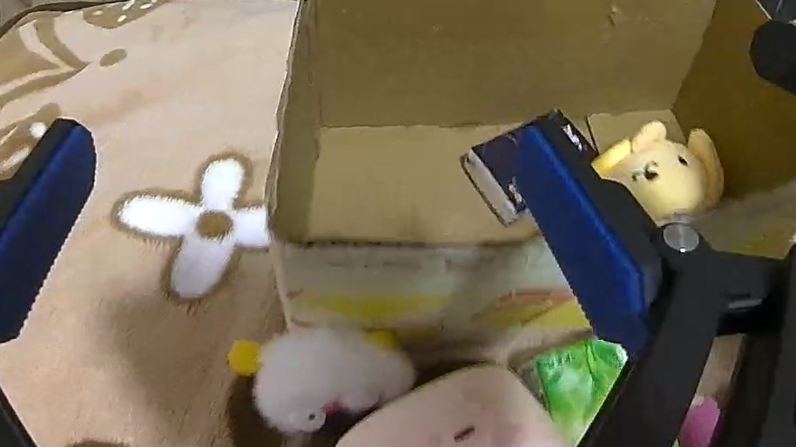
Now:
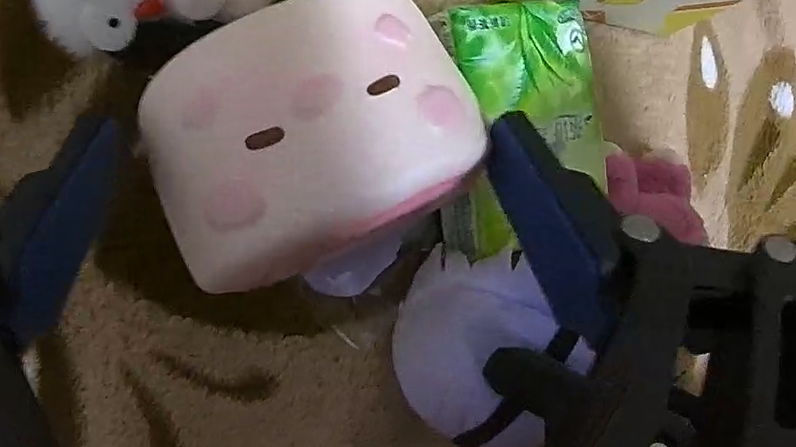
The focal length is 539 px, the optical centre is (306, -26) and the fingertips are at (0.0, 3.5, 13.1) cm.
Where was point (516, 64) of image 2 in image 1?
[586, 381]
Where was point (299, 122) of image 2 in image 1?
out of view
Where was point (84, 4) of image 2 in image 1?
[292, 411]
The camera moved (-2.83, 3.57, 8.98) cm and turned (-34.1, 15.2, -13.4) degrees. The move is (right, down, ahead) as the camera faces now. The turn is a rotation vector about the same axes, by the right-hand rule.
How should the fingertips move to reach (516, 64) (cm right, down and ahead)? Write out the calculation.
In image 1: (586, 381)
Lens distortion: too large to triangulate
Estimated depth ~ 14.2 cm
Right of the camera ~ 5.9 cm
Down from the camera ~ 2.5 cm
Offset = (right, down, depth) - fingertips = (5.9, 2.5, 14.2) - (0.0, 3.5, 13.1) = (5.9, -1.0, 1.1) cm
Between the fingers? no
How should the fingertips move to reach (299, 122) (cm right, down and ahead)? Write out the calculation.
In image 1: out of view, so can't triangulate
Estimated depth ~ 9.9 cm
Right of the camera = (x - centre x) * depth / focal length = (299 - 306) * 9.9 / 539 = -0.1 cm
Down from the camera = (y - centre y) * depth / focal length = (122 - (-26)) * 9.9 / 539 = 2.7 cm
Offset = (right, down, depth) - fingertips = (-0.1, 2.7, 9.9) - (0.0, 3.5, 13.1) = (-0.1, -0.8, -3.2) cm
Between the fingers? maybe
